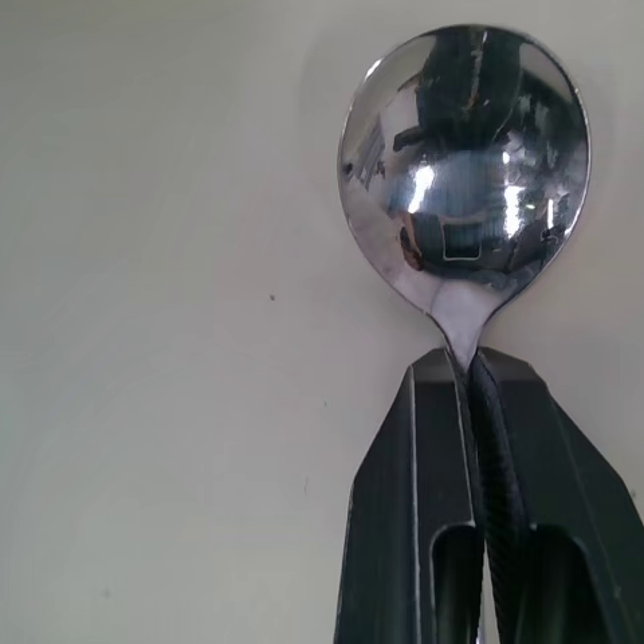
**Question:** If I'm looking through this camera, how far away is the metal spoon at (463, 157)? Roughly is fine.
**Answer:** 4 in

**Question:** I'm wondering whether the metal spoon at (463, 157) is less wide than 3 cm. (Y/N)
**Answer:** N

